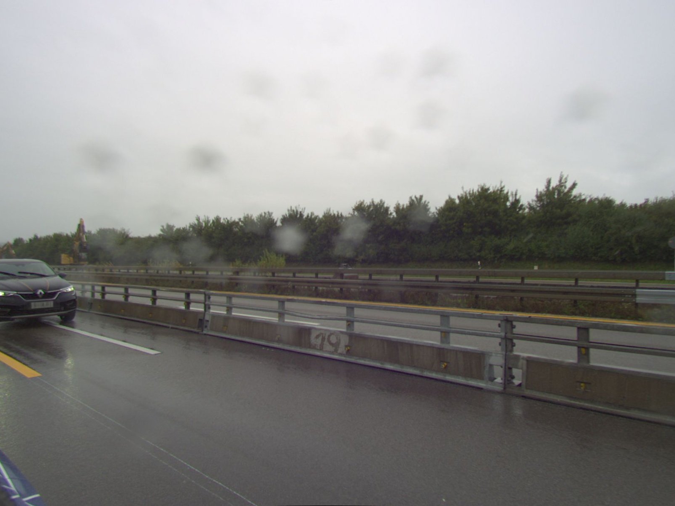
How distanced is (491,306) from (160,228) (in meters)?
72.0

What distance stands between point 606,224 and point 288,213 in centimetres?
3554

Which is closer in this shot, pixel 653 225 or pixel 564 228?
pixel 653 225

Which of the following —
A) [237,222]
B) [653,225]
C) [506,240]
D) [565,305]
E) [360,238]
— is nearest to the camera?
[565,305]

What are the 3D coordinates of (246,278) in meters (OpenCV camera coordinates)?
(-4.38, 1.22, 20.19)

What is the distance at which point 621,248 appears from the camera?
102 ft

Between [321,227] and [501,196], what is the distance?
69.7 feet

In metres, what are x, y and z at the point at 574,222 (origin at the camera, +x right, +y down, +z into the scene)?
(19.62, -2.48, 35.14)

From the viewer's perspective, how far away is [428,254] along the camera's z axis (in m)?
41.7

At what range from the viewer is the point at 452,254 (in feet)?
131

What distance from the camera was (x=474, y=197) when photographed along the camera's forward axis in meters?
39.4

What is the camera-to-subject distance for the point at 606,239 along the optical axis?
32432mm

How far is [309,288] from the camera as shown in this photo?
16.9m

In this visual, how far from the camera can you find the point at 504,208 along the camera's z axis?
3766cm

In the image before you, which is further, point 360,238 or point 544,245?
point 360,238

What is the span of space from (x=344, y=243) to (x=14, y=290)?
40.3 meters

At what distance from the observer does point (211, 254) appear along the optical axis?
212 feet

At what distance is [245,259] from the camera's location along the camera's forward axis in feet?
194

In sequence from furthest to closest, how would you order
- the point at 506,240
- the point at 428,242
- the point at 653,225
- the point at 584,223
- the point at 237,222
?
the point at 237,222 > the point at 428,242 > the point at 506,240 > the point at 584,223 > the point at 653,225

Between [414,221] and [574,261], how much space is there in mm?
14766

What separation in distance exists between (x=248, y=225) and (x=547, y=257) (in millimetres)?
39121

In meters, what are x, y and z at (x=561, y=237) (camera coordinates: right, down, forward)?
(18.41, -1.23, 34.94)

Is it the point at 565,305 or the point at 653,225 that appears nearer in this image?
the point at 565,305
